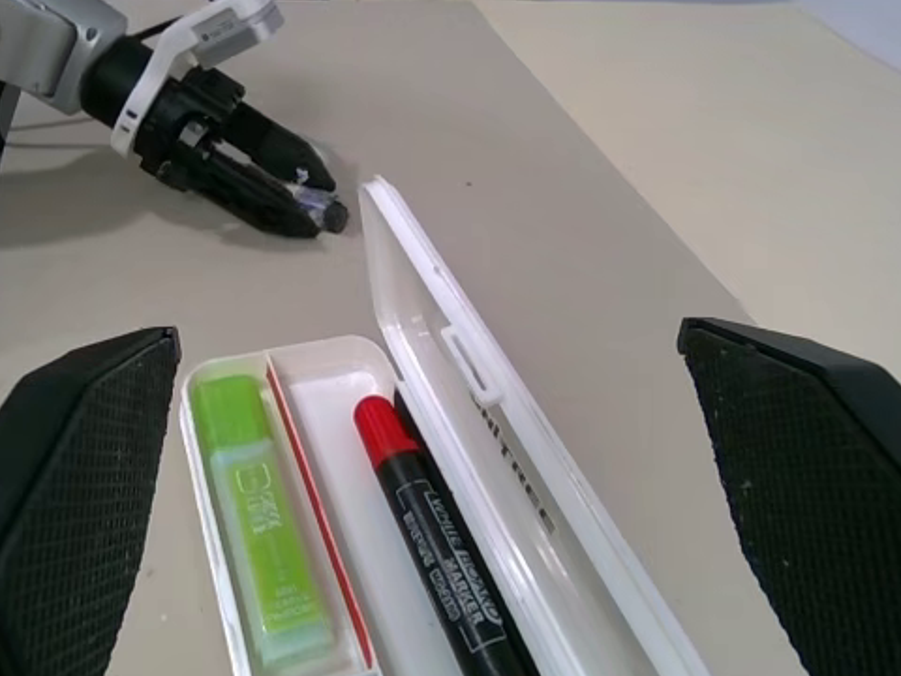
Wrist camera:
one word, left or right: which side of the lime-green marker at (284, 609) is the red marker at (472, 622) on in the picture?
Right
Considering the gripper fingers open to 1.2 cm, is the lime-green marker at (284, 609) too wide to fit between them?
Yes
